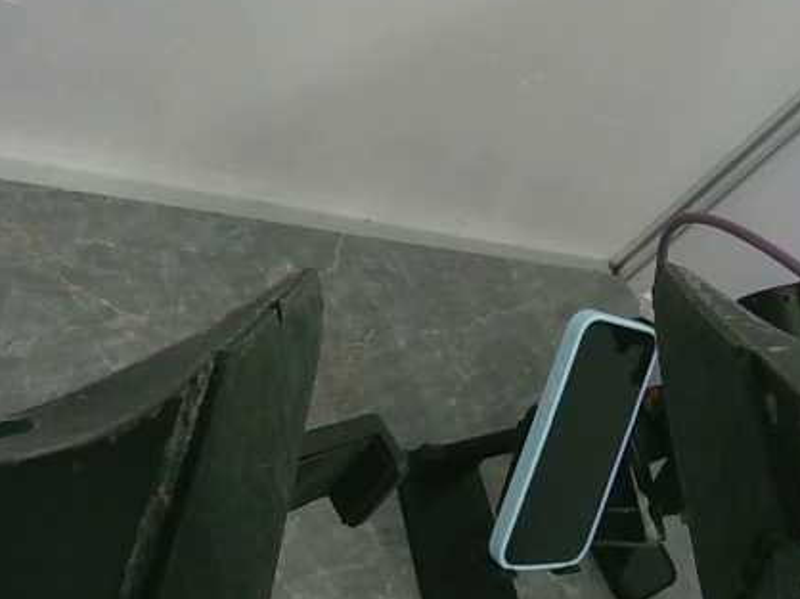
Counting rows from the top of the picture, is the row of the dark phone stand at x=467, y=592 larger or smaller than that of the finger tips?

larger

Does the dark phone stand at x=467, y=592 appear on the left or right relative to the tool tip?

left

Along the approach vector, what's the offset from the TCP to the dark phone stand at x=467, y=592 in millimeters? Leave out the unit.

22

